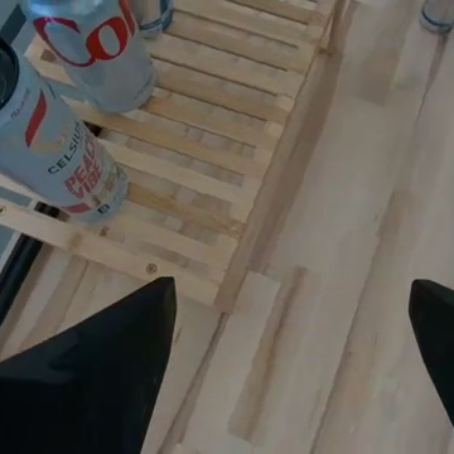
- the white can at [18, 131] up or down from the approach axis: up
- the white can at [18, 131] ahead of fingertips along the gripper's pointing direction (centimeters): 10.8
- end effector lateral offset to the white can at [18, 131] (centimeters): left by 13.3
